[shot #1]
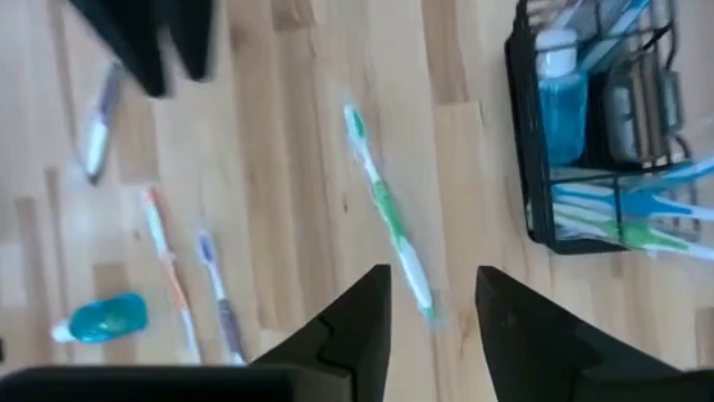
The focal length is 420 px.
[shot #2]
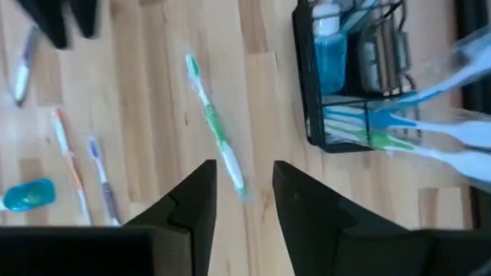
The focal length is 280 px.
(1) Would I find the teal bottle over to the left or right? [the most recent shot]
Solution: left
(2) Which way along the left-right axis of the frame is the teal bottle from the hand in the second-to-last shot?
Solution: left
